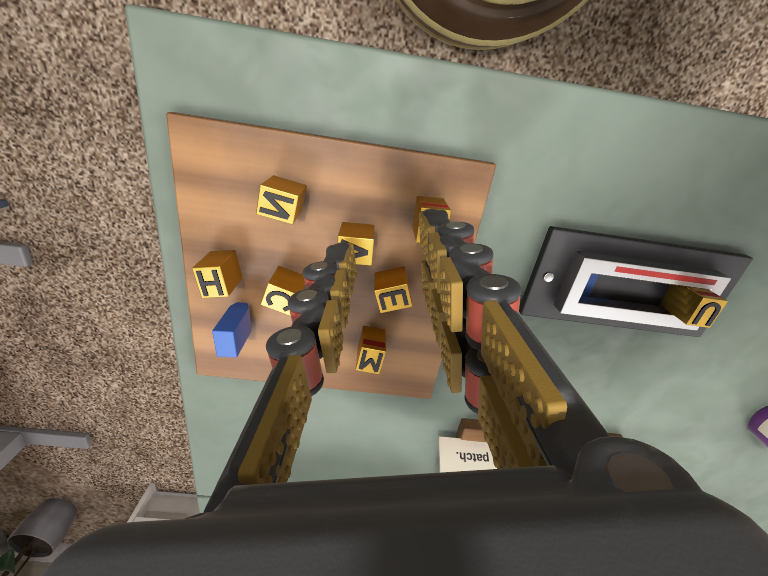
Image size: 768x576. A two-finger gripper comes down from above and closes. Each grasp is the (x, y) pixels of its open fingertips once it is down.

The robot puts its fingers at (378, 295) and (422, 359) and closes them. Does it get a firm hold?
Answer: No

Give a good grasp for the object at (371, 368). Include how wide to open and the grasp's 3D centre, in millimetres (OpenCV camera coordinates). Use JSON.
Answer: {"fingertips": [[345, 340], [397, 345]], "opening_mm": 40, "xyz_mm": [-10, 42, 280]}

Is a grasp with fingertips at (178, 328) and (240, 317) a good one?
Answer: No

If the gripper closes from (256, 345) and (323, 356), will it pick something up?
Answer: No

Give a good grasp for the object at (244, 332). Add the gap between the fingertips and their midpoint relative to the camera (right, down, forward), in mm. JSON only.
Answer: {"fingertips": [[215, 319], [264, 321]], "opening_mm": 36, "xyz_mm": [-106, 24, 267]}

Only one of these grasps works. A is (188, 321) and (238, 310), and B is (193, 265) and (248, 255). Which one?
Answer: B

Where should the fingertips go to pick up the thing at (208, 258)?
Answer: [[188, 277], [261, 264]]

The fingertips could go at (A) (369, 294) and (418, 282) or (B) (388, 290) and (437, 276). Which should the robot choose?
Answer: A

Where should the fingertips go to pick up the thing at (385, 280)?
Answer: [[362, 290], [423, 277]]

